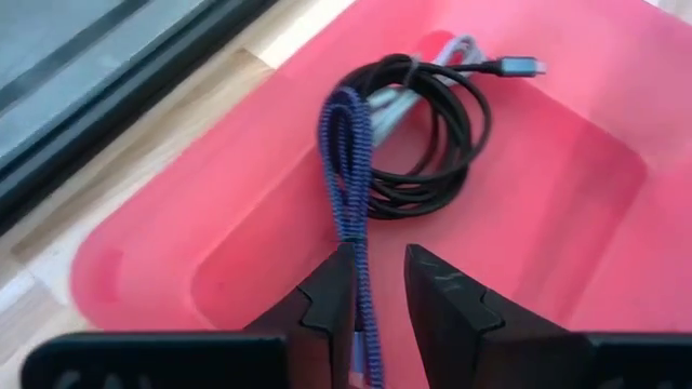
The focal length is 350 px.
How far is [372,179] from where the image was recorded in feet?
0.60

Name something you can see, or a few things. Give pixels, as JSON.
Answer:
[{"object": "purple cable", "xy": [348, 162]}]

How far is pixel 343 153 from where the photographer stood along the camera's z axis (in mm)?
170

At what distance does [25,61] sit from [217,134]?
143mm

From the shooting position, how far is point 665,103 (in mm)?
250

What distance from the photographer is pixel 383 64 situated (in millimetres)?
197

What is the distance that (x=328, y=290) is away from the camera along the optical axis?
0.07 metres

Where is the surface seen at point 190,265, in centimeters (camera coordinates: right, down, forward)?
(-8.4, 3.6, 18.5)

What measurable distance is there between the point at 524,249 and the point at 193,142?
20.9cm

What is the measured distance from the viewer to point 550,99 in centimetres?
24.5

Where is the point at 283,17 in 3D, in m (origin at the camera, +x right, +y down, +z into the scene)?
(-0.049, -0.135, 0.261)

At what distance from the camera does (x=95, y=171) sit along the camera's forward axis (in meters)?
0.20

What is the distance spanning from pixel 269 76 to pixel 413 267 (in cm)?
19.3

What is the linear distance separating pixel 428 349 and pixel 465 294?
0.02m

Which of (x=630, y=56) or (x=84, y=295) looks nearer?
(x=84, y=295)

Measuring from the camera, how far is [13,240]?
187 millimetres

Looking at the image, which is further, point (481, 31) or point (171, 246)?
point (481, 31)
